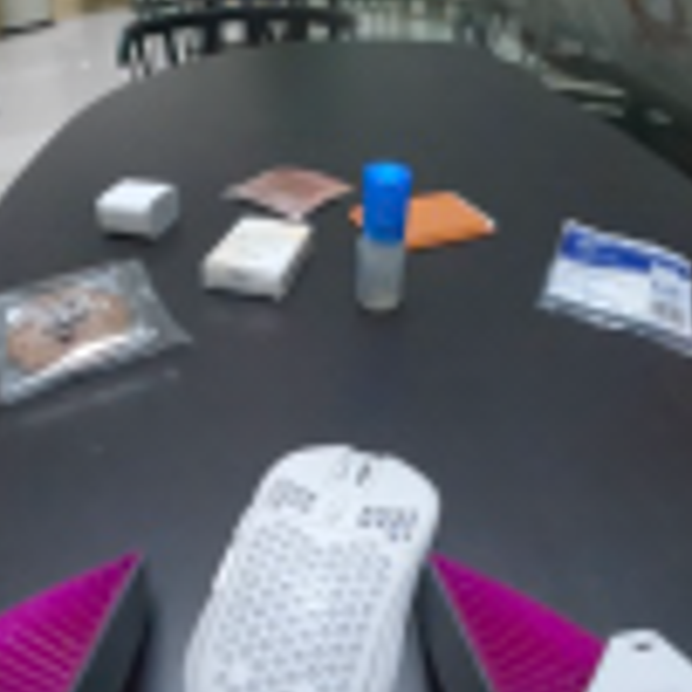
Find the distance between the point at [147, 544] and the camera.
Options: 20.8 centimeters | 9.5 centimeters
20.8 centimeters
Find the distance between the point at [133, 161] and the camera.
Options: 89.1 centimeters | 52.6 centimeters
52.6 centimeters
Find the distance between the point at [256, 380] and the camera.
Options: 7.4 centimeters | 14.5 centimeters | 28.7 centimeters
28.7 centimeters
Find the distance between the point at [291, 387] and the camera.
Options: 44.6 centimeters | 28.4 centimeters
28.4 centimeters
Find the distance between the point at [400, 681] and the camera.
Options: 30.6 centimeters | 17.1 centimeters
17.1 centimeters
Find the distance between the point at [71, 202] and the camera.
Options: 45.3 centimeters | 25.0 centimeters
45.3 centimeters
